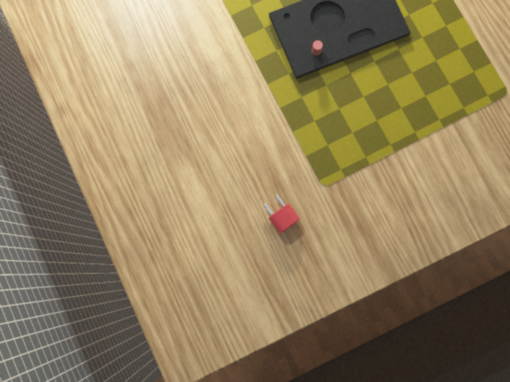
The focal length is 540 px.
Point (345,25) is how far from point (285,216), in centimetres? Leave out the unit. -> 27.3
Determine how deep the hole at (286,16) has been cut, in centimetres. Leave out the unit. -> 0.4
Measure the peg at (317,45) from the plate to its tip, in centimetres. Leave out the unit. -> 2.0
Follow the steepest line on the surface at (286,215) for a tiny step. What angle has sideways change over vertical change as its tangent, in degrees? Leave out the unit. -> 88
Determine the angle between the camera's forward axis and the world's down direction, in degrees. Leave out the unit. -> 8
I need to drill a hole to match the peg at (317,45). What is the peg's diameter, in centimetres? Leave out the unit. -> 1.3
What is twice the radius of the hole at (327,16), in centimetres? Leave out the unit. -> 4.7
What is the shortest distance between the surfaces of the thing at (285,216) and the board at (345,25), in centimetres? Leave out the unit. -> 16.0
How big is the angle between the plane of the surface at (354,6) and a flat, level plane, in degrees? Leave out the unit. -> 0
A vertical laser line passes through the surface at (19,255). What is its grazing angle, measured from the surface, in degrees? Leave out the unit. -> 0
